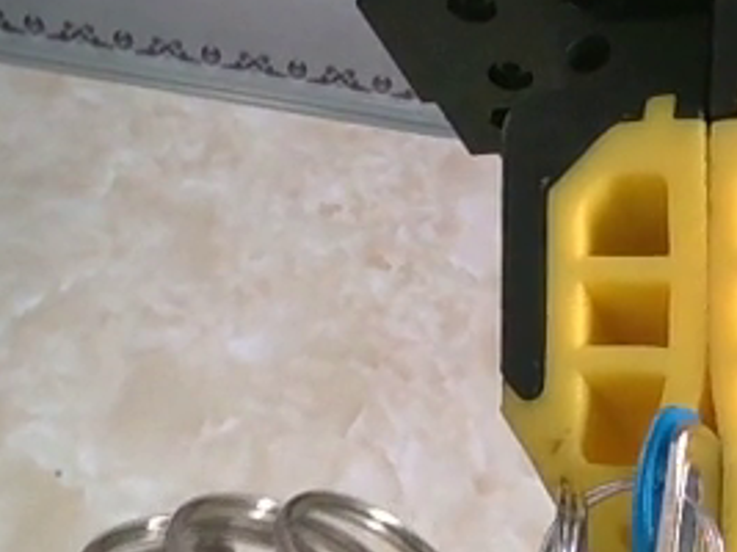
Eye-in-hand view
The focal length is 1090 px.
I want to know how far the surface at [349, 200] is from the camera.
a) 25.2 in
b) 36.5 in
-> a
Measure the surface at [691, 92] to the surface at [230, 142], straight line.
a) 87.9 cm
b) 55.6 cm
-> b
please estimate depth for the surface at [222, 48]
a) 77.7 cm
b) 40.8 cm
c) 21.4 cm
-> a
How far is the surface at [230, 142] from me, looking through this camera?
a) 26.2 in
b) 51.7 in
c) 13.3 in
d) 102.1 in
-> a
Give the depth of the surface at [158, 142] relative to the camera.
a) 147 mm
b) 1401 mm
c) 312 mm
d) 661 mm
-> d
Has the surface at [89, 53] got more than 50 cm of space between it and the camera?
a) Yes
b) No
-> a
